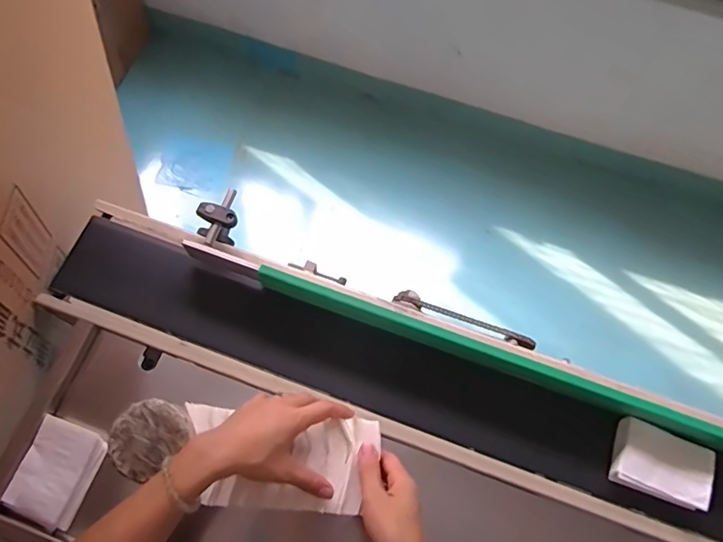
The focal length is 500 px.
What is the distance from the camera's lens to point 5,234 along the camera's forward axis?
0.542 meters

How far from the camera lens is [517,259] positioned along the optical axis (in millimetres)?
1816

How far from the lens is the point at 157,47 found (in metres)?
1.876

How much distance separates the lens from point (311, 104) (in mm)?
2066

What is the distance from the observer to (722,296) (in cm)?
184.5

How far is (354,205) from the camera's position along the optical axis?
2.201m

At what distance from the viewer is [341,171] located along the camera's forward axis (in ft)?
7.117

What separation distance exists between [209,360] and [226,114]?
1647mm

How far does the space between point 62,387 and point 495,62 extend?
1733mm

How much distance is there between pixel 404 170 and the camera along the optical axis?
2072mm

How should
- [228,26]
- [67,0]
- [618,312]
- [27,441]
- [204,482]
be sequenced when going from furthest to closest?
[228,26] > [618,312] > [67,0] > [27,441] > [204,482]

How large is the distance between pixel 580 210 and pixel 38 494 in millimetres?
1830

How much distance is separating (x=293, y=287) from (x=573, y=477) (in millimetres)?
424

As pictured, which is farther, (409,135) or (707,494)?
(409,135)

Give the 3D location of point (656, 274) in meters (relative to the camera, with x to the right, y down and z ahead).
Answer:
(1.045, 0.016, 1.845)

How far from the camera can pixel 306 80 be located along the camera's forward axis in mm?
2019

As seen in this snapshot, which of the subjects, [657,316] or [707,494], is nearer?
[707,494]

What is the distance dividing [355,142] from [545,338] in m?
1.072

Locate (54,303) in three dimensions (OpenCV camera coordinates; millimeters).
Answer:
(-409, 43, 639)

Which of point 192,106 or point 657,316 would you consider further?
point 192,106

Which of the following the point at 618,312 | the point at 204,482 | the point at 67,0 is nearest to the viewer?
the point at 204,482

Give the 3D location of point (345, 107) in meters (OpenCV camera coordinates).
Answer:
(-0.069, -0.662, 2.062)

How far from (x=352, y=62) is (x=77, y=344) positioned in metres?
1.664
